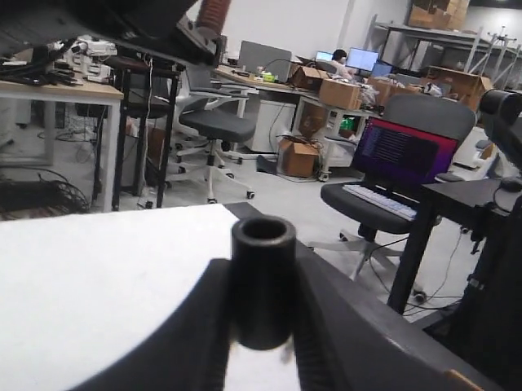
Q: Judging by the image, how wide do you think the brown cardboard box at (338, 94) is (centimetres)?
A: 21
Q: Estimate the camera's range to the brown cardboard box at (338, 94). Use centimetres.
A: 350
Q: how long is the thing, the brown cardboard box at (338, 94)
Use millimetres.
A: 354
